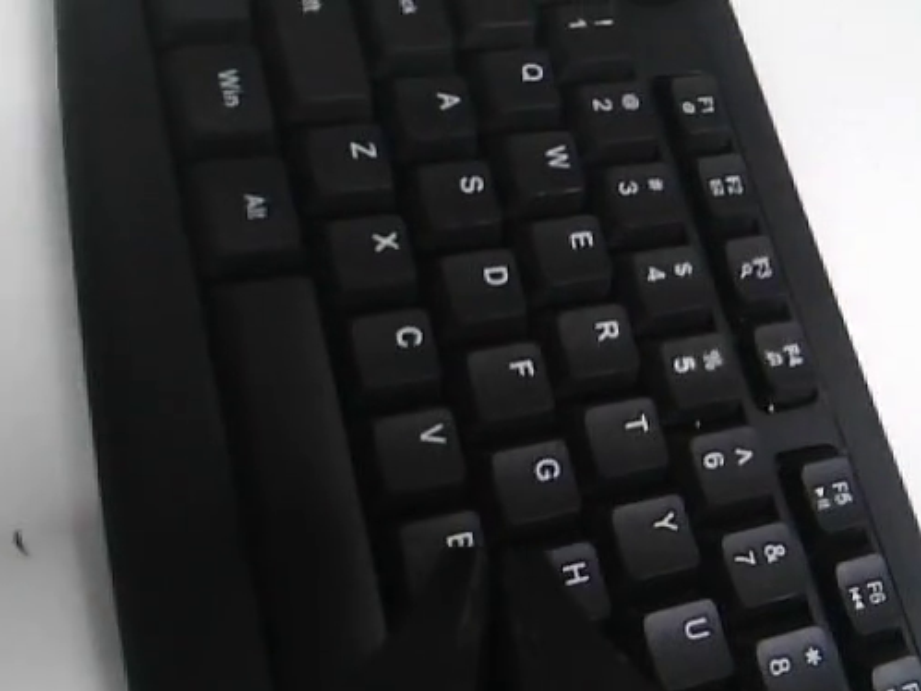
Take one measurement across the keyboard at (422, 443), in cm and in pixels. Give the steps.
Physical size ≈ 15.0 cm
Edges: (96, 443), (886, 443)
Size in pixels = 886 − 96 = 790 px
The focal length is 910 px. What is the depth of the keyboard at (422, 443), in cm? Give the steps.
Distance = focal length × physical size / size in pixels = 910 × 15.0 / 790 = 17.3 cm
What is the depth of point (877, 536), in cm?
17.7
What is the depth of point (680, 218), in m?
0.18
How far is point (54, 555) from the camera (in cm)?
15.7
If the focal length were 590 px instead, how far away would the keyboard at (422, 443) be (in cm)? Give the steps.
Distance = focal length × physical size / size in pixels = 590 × 15.0 / 790 = 11.2 cm
